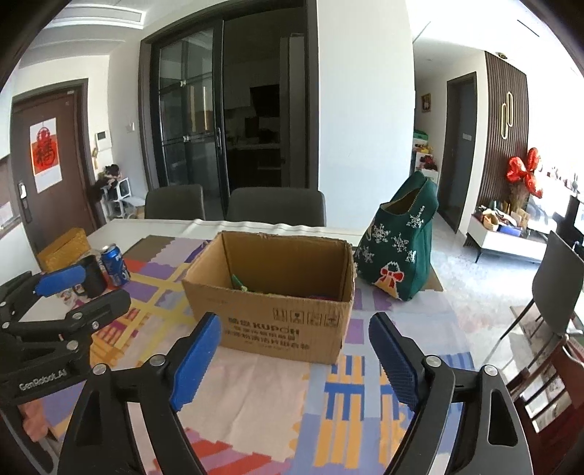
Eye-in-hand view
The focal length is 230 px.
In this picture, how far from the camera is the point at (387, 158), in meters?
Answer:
1.25m
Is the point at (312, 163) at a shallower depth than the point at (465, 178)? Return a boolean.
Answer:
true
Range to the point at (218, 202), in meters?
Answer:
1.81m
